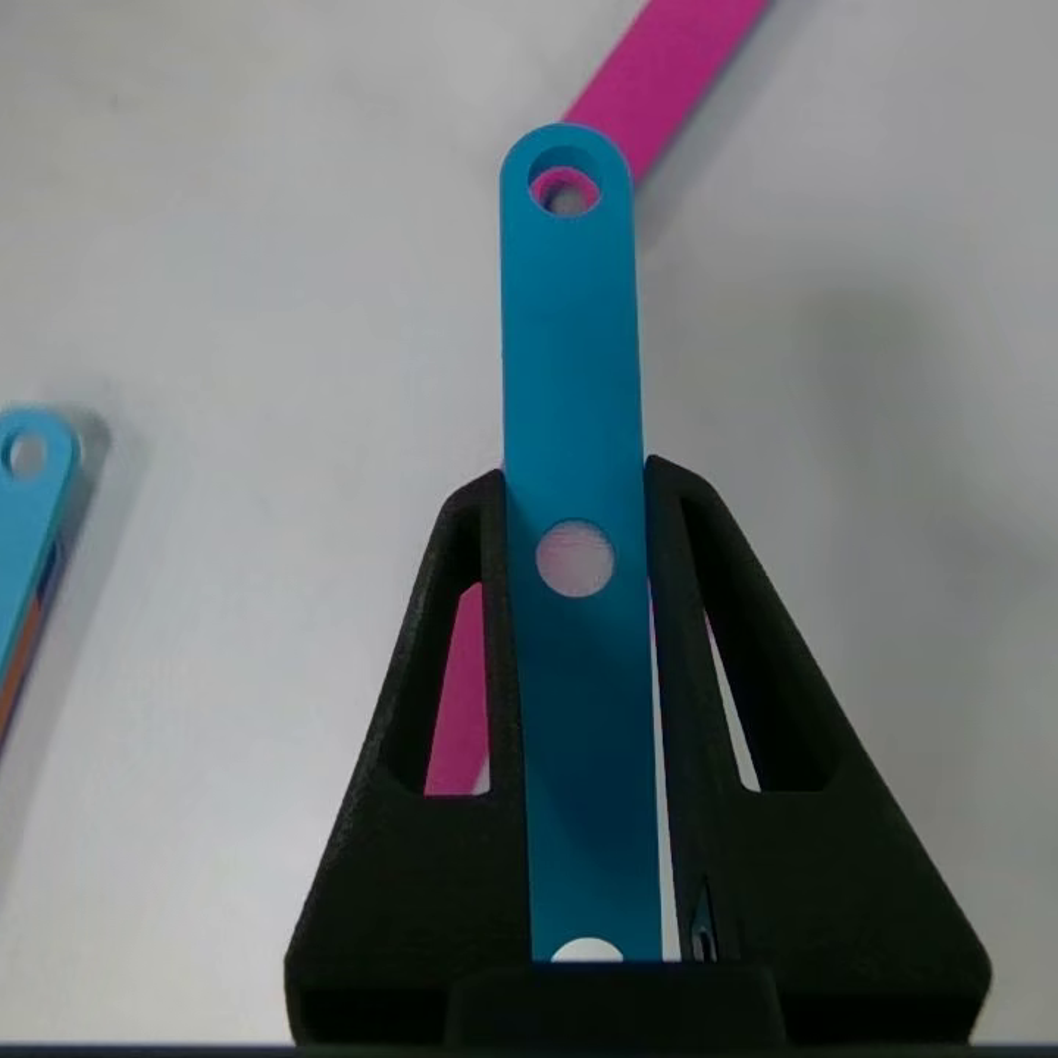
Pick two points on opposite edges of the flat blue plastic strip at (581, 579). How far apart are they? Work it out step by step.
True size ≈ 10.5 cm
Edge pixels: (556, 124), (602, 938)
Apparent size = √((602 - 556)² + (938 - 124)²) = 815 px
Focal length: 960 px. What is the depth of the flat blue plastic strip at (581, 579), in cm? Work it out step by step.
Depth = focal length · true size / apparent size = 960 · 10.5 / 815 = 12.4 cm
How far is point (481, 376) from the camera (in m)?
0.200
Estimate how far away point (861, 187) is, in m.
0.200
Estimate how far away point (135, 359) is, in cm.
20.5
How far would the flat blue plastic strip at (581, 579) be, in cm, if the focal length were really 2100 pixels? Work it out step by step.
Depth = focal length · true size / apparent size = 2100 · 10.5 / 815 = 27.1 cm
